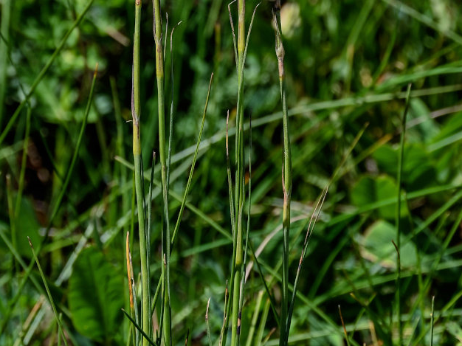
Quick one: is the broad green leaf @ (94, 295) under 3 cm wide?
yes

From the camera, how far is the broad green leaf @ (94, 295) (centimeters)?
31.7 cm, roughly.

